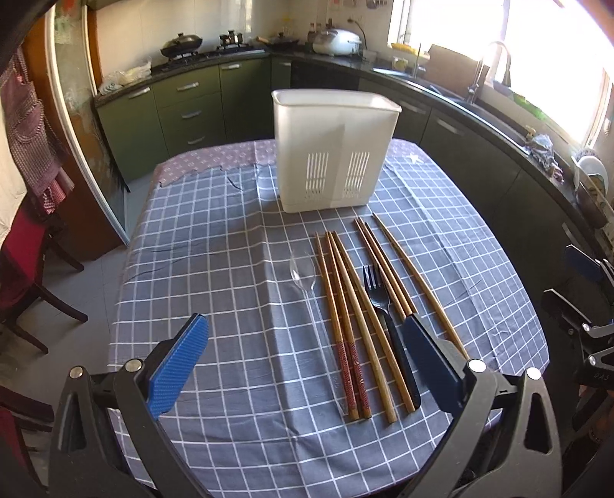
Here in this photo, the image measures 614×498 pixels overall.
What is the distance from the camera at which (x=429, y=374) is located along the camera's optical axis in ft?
0.24

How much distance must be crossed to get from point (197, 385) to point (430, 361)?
209mm

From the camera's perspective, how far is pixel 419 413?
17.5 centimetres

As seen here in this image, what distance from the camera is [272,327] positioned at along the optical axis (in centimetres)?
22.9

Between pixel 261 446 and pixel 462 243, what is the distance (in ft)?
1.24

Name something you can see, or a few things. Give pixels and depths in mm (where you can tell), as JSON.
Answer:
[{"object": "white slotted utensil holder", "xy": [333, 153], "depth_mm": 257}, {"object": "red chair", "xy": [23, 253]}, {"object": "clear plastic spoon", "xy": [305, 278]}, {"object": "table", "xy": [215, 268], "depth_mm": 267}, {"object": "black plastic fork", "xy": [384, 307], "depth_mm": 245}]

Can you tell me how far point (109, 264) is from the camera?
104.3 centimetres

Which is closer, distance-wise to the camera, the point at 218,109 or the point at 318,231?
the point at 318,231

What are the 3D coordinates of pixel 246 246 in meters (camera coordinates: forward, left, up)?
(0.290, 0.074, 0.006)

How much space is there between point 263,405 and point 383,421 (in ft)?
0.38

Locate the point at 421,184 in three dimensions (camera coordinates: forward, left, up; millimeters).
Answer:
(399, -222, 127)

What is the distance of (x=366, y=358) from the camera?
0.21 metres

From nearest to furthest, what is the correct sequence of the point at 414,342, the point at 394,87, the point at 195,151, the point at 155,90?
the point at 414,342 < the point at 195,151 < the point at 394,87 < the point at 155,90

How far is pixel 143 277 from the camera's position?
0.822 ft

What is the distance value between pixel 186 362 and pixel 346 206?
302mm

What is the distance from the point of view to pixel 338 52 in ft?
3.74

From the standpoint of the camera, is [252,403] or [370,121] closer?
[252,403]

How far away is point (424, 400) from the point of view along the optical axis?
0.600ft
